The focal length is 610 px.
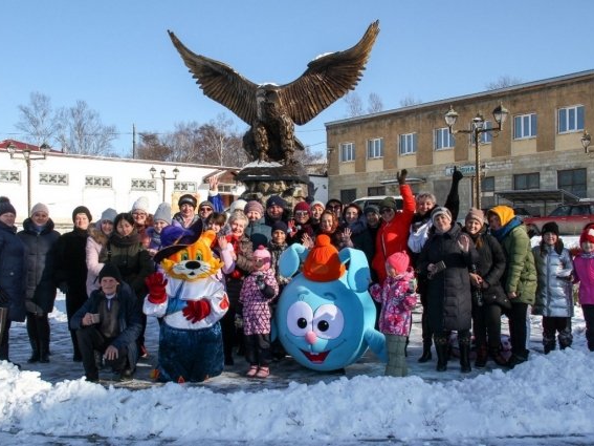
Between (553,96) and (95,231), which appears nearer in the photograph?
(95,231)

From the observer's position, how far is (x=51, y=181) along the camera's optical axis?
32105 mm

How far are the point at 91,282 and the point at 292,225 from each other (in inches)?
90.3

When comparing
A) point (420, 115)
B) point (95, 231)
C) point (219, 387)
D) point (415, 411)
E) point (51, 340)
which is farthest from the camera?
point (420, 115)

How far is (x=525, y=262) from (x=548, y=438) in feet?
7.75

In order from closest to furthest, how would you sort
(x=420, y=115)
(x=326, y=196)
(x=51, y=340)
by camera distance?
(x=51, y=340)
(x=420, y=115)
(x=326, y=196)

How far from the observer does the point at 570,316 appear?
252 inches

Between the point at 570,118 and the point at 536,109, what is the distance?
5.59 feet

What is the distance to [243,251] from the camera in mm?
6042

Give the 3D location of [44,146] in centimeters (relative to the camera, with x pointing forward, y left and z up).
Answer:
(2352, 965, 292)

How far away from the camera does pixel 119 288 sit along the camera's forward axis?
5.91m

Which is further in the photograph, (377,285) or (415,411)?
(377,285)

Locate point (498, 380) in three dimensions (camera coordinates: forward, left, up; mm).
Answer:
(5228, -1726, -1348)

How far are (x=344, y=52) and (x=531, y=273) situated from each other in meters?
3.82

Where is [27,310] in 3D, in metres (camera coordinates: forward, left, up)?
(6.53, 2.85, -0.92)

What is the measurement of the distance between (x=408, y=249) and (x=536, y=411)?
2.34 m

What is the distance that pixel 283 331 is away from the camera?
580 cm

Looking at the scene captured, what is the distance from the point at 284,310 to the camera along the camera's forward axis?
5.81 meters

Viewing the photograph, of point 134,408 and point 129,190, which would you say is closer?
point 134,408

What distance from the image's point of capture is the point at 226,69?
8717 millimetres

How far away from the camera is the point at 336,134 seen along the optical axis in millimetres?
40313

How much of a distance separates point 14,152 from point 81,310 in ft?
71.0

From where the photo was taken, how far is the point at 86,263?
6.58 m
